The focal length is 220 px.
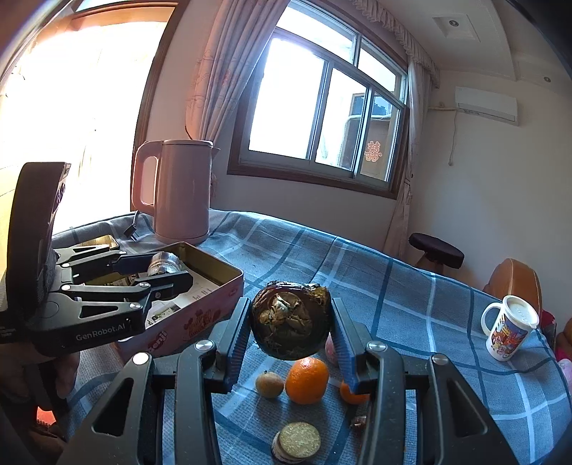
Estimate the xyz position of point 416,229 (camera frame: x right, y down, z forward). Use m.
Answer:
(1.484, -0.197, 2.243)

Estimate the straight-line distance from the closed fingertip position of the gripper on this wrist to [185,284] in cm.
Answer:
9.3

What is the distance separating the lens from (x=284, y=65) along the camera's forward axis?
3.596 ft

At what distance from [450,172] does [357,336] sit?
8.542ft

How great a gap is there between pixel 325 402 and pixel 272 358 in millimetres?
77

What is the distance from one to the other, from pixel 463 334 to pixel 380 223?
2033 millimetres

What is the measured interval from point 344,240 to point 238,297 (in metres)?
0.272

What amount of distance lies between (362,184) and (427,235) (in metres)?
1.062

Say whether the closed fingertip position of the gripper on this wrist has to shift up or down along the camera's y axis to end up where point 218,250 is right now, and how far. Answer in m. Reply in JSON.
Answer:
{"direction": "up", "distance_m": 0.028}

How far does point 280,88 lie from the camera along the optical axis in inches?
45.97

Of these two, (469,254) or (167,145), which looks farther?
(469,254)

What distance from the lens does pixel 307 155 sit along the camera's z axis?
1484mm

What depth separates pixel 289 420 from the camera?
0.503ft

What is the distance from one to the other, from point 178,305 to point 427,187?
262.0 centimetres

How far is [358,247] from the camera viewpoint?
1.470ft

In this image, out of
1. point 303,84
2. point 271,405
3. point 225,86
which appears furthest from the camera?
point 303,84

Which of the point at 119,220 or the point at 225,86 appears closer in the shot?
the point at 119,220

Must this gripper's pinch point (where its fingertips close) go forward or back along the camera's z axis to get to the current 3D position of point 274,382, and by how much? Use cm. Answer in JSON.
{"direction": "forward", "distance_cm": 4.2}

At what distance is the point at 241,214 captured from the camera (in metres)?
0.551

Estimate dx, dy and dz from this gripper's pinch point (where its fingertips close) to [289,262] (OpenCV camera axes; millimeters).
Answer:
(0, -5, 301)

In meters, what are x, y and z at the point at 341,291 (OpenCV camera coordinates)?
(0.095, 0.080, 0.377)

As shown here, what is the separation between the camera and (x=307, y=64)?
117.0 centimetres

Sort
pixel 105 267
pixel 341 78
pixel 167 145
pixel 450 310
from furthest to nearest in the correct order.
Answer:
1. pixel 341 78
2. pixel 167 145
3. pixel 450 310
4. pixel 105 267

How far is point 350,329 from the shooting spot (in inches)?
3.44

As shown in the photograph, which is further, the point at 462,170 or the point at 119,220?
the point at 462,170

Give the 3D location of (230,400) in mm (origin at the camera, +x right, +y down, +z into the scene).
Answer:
(-54, 142, 161)

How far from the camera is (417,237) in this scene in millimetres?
1799
